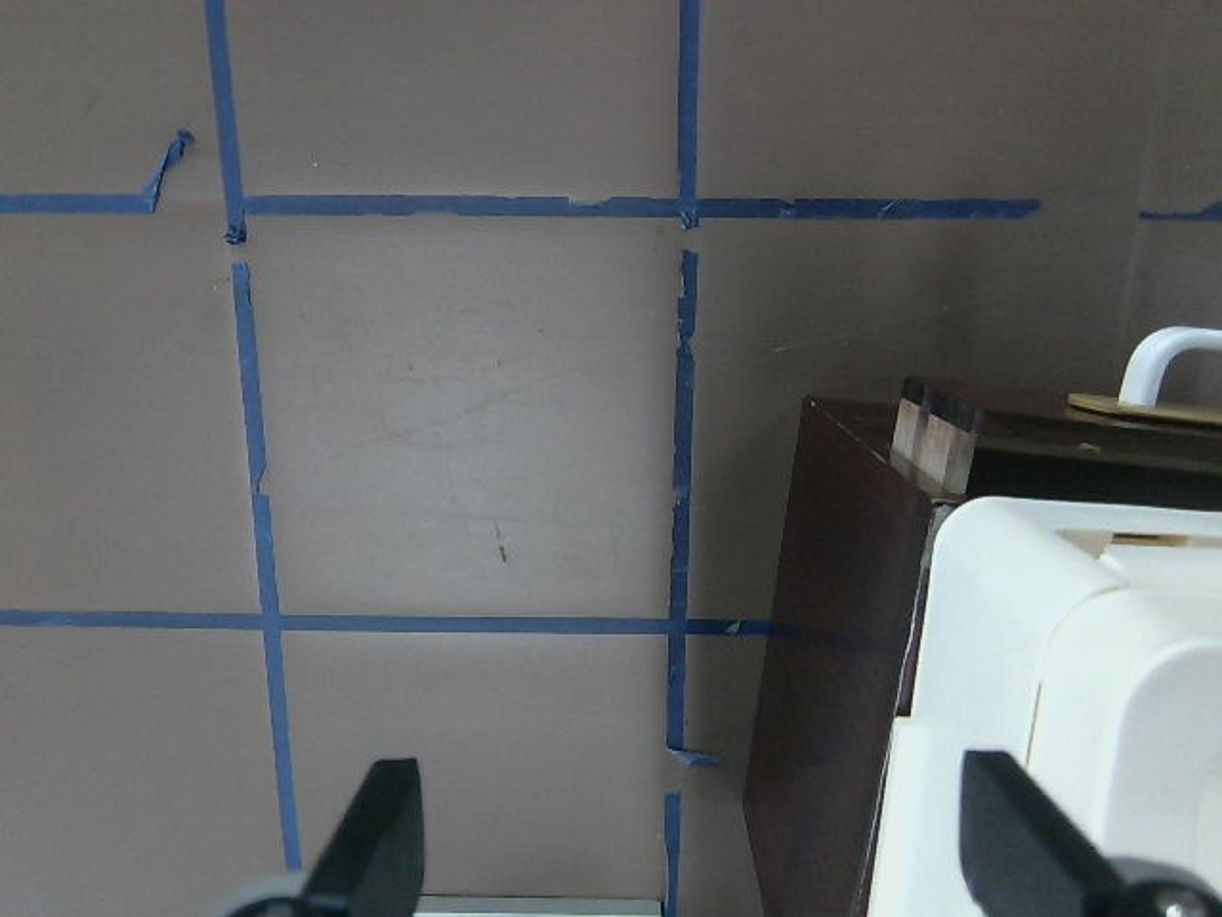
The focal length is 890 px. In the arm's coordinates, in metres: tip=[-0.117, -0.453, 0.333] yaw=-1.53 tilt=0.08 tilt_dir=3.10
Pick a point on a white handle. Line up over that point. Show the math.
White handle: at (1165, 344)
Spot straight below the gripper: (646, 445)
Offset right in the picture ~ 0.210 m
Offset up in the picture ~ 0.059 m
Picture right, in the arm's axes = (cos(yaw), sin(yaw)) = (cos(-1.53), sin(-1.53)) = (0.041, -0.999)
Picture up, in the arm's axes = (-sin(yaw), cos(yaw)) = (0.999, 0.041)
Move = offset right * picture right + offset up * picture up = 0.210 * (0.041, -0.999) + 0.059 * (0.999, 0.041) = (0.068, -0.207) m
Goal = tip + move = (-0.117, -0.453) + (0.068, -0.207) = (-0.049, -0.660) m
Distance to move = sqrt(0.068**2 + (-0.207)**2) = 0.218 m
Lined up before moving (within 0.02 m)? 0.218 >= 0.02, so no
